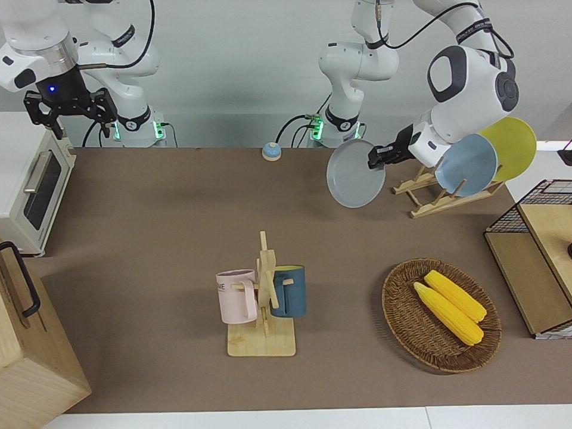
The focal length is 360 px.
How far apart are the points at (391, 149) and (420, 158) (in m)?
0.11
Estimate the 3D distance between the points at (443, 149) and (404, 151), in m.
0.09
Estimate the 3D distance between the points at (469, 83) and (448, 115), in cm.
6.4
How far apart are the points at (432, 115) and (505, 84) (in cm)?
13.1
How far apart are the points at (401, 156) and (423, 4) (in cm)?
33.1
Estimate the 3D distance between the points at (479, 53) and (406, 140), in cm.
20.5
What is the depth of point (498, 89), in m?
0.64
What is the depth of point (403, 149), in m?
0.83
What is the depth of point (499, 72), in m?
0.65
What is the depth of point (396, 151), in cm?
85.1
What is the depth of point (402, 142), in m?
0.83
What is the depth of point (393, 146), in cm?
84.9
